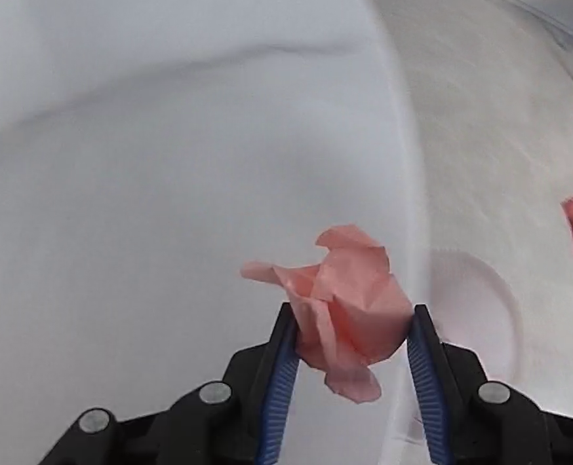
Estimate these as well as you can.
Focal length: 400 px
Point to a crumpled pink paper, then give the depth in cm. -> [347, 308], 11.2 cm
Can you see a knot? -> No
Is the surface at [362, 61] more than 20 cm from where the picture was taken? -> Yes
